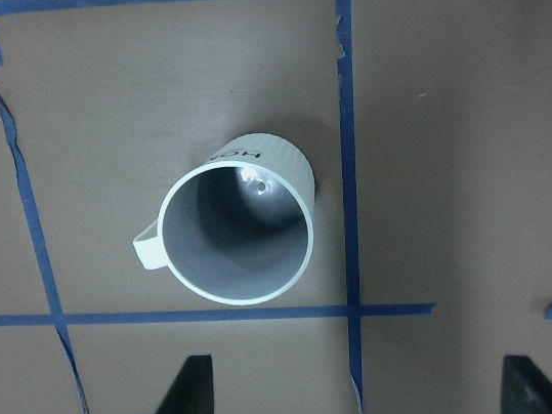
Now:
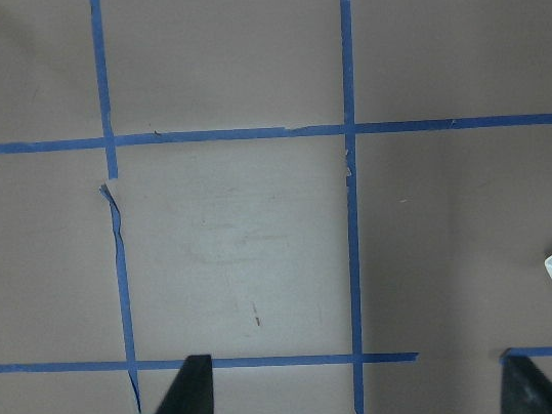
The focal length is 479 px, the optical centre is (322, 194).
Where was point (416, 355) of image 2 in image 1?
[431, 306]
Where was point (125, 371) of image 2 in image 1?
[51, 326]
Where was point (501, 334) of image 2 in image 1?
[549, 280]
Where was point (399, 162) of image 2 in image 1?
[417, 35]
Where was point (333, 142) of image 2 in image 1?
[317, 4]
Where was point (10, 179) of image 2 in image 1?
out of view
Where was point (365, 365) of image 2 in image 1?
[363, 319]
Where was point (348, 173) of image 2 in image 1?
[341, 54]
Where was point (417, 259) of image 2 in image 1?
[438, 180]
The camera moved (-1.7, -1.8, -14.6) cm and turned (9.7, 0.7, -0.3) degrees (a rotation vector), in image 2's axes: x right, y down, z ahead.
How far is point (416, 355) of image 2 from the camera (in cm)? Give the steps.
In image 1: (431, 306)
Lens distortion: small
Corrected for the turn = (431, 306) rotated by (-9.7, -0.7, 0.3) degrees = (430, 396)
Parallax in y = 396 − 355 = 41 px
Pixels from centre = 396 − 194 = 202 px
Depth = (focal length × move down − pixels from centre × move ahead) ÷ parallax = (479 × (-1.8) − 202 × (-14.6)) ÷ 41 = (-862.2 − (-2949.2)) ÷ 41 = 2087 ÷ 41 = 50.9 cm
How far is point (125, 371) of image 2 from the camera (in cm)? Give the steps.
In image 1: (51, 326)
Lens distortion: small
Corrected for the turn = (51, 326) rotated by (-9.7, -0.7, 0.3) degrees = (24, 418)
Parallax in x = 24 − 125 = -101 px
Pixels from centre = 24 − 322 = -298 px
Depth = (focal length × move right − pixels from centre × move ahead) ÷ parallax = (479 × (-1.7) − (-298) × (-14.6)) ÷ (-101) = (-814.3 − 4350.8) ÷ (-101) = -5165.1 ÷ (-101) = 51.1 cm
